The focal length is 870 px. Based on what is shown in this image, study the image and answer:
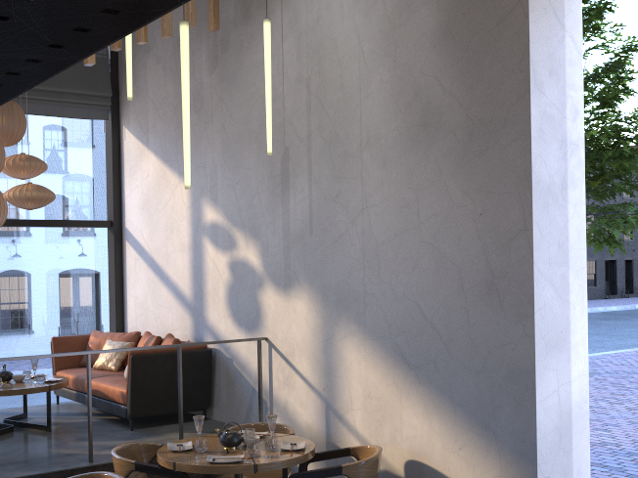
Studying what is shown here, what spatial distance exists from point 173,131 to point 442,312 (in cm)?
433

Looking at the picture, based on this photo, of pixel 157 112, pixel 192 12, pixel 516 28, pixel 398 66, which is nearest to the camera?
pixel 516 28

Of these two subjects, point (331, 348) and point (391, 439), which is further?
point (331, 348)

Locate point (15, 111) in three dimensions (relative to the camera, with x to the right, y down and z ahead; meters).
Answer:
(-2.88, -1.20, 8.33)

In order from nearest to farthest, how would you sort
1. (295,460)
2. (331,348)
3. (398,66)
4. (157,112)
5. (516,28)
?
(516,28), (295,460), (398,66), (331,348), (157,112)

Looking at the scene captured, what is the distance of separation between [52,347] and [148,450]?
360cm

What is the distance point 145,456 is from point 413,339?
7.10 feet

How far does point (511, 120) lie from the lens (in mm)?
5278

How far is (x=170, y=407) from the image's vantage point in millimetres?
8054

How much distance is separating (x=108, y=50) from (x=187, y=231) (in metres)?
2.74

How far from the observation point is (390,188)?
20.3 ft

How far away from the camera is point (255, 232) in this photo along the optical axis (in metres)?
7.71

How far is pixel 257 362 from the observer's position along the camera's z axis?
7.55 meters

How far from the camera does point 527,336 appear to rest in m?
5.16

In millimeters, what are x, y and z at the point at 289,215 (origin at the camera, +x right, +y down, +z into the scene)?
(-249, -195, 7278)

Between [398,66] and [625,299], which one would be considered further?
[625,299]

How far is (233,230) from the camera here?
26.4 feet

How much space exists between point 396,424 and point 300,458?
2.63 feet

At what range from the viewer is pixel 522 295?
5199 mm

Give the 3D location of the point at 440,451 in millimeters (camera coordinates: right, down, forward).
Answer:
(819, 1427, 5770)

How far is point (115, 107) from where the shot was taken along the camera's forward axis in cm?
1017

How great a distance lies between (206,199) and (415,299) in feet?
10.3

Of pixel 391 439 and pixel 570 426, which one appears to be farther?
pixel 391 439
